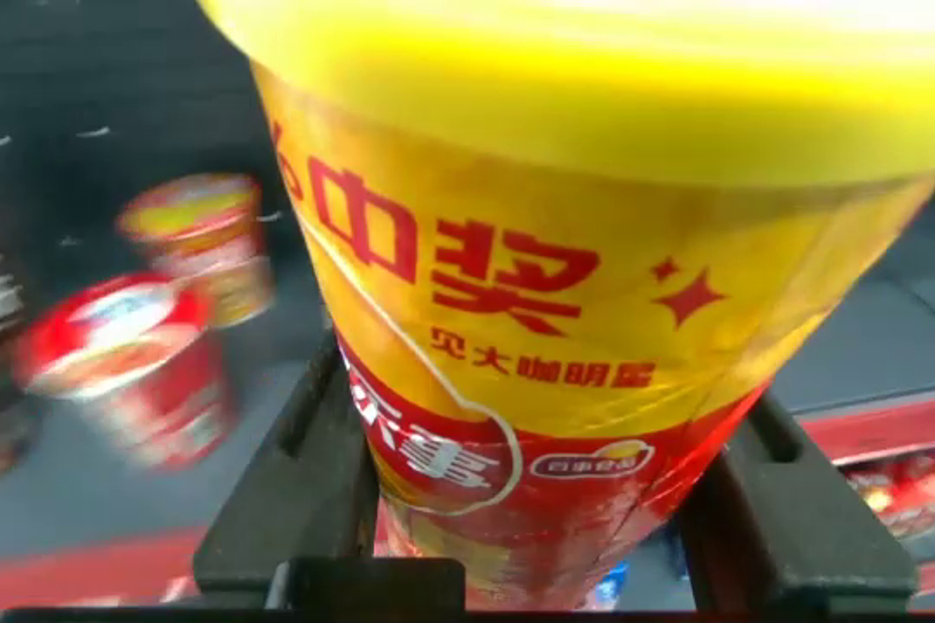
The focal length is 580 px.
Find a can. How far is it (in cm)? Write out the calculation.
Pixel: (118, 353)
Edges: (60, 305), (231, 419)
Span in the image = sqrt((231 - 60)^2 + (419 - 305)^2) = 206 px
True span: about 12.4 cm
Depth = focal length * true span / span in the image = 580 * 12.4 / 206 = 34.9 cm
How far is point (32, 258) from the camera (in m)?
0.506
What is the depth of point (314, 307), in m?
0.500
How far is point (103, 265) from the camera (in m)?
0.507
